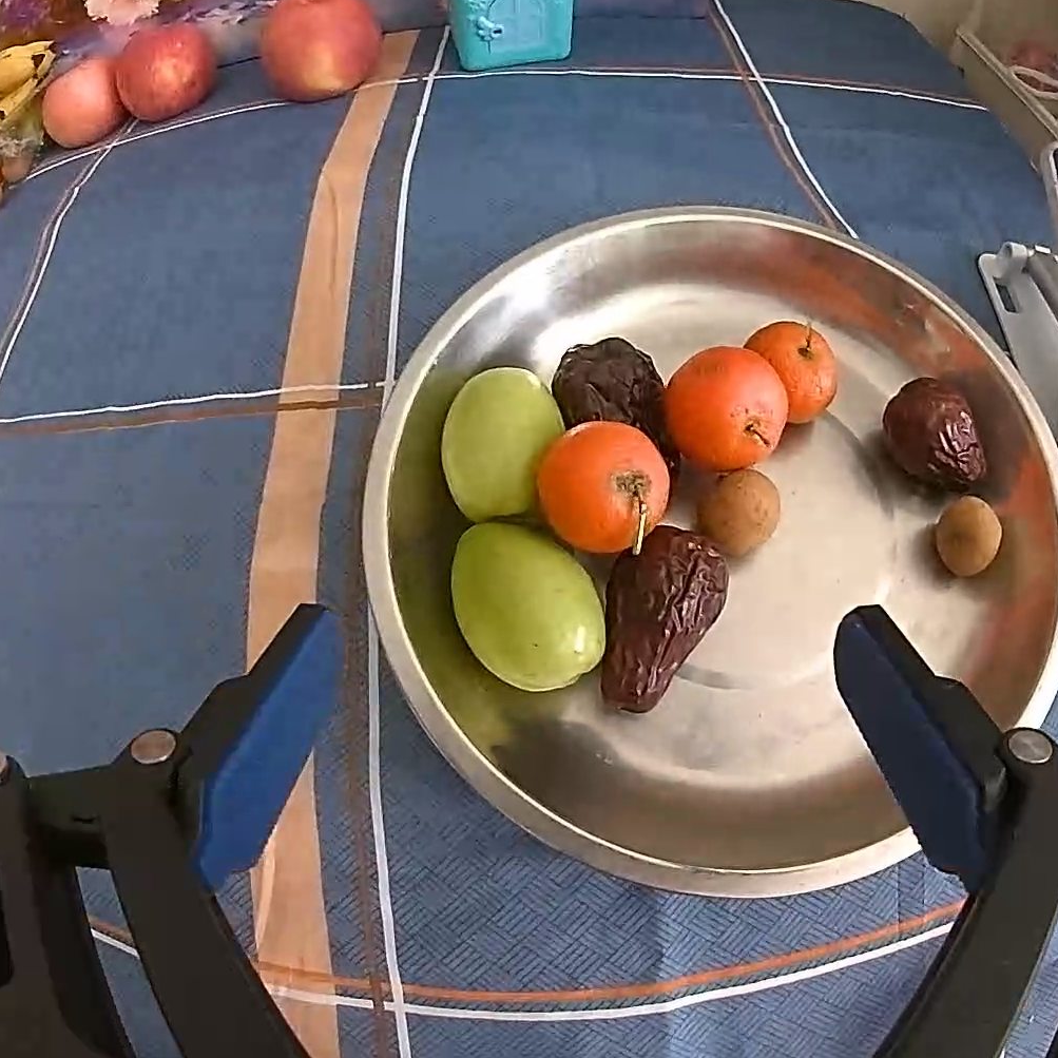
Does the width of the fruit exceed 5 centimetres? (Y/N) Answer: N
What's the z-distance of the steel plate from the camera? [cm] Answer: 15.6 centimetres
What's the camera depth reading for the fruit? [cm] Answer: 16.4 centimetres
How long would a straight line from the steel plate near (693, 805) to the fruit near (600, 484) be? [cm] Answer: 9.4 centimetres
